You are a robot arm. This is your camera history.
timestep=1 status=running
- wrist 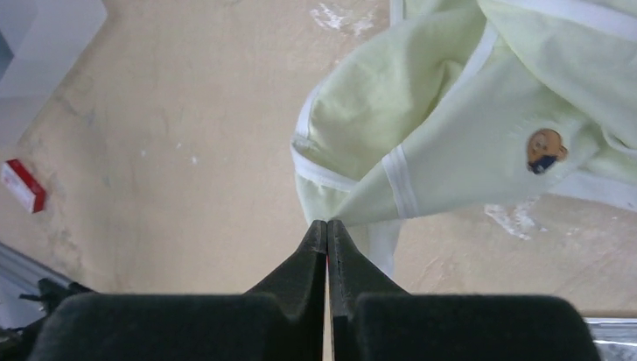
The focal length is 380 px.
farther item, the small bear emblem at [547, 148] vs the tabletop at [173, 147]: tabletop
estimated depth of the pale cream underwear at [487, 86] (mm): 172
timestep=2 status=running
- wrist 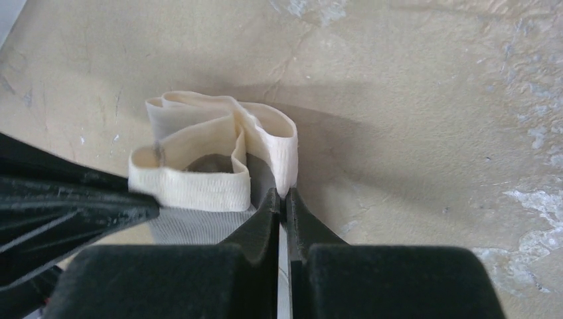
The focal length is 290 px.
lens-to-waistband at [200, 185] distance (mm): 141
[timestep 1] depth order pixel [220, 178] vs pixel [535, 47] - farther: pixel [220, 178]
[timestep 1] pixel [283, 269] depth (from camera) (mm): 94
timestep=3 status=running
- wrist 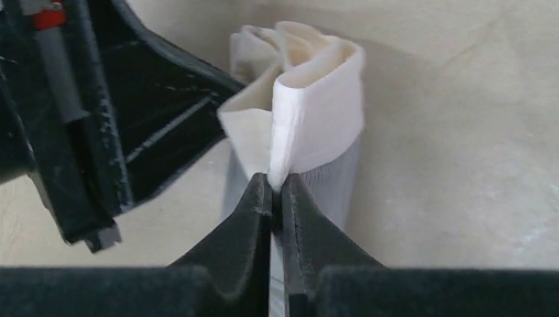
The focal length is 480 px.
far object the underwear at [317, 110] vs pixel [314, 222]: underwear at [317, 110]
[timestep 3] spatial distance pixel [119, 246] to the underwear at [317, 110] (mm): 193
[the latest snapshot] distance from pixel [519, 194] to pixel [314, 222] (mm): 161
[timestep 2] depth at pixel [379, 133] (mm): 149
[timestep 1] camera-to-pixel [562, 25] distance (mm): 160
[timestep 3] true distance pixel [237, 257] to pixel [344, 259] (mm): 18
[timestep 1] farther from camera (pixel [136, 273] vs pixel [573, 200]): pixel [136, 273]
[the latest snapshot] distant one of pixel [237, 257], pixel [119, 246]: pixel [119, 246]
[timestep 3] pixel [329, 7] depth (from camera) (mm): 216
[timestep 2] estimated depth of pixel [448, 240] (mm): 151
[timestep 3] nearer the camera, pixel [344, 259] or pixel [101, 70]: pixel [344, 259]
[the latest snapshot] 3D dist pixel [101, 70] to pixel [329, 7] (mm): 116
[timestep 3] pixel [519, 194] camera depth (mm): 222
